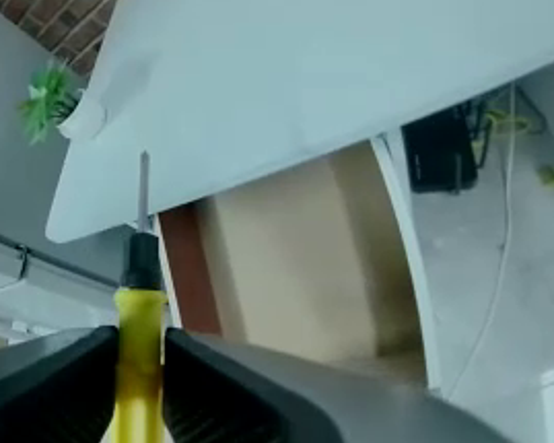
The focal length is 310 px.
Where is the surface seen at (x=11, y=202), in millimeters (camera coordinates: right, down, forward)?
(-407, -20, 366)

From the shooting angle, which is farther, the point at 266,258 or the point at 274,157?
the point at 266,258

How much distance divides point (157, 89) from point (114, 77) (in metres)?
0.125

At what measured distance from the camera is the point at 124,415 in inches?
3.93

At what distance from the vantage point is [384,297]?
425 millimetres

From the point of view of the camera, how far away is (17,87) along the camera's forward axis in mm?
417

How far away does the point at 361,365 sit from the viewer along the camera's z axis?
43.1cm

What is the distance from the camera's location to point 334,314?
440 millimetres

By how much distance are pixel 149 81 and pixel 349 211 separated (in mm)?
295

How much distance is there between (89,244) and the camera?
51.2 cm

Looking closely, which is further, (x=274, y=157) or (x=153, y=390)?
(x=274, y=157)

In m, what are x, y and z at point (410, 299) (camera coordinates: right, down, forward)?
(0.171, 0.097, 0.418)

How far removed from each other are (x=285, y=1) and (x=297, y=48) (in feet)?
0.249

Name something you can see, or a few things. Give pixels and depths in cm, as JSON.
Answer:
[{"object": "yellow handle", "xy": [136, 402], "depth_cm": 10.2}, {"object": "drawer", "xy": [301, 258], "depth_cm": 44.8}]

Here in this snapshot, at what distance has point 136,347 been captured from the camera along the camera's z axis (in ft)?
0.336

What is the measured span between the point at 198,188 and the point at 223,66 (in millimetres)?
124

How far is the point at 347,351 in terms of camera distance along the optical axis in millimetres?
437

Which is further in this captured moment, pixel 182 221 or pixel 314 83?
pixel 182 221
